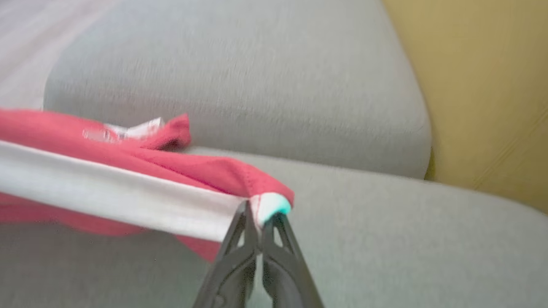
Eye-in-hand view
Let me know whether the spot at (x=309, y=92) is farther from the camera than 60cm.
no

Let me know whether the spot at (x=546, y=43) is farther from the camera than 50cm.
no

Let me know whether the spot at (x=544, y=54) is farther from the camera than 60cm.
no

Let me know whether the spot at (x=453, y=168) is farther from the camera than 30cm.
yes

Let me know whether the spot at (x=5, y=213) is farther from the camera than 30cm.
no

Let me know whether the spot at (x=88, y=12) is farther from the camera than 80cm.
yes

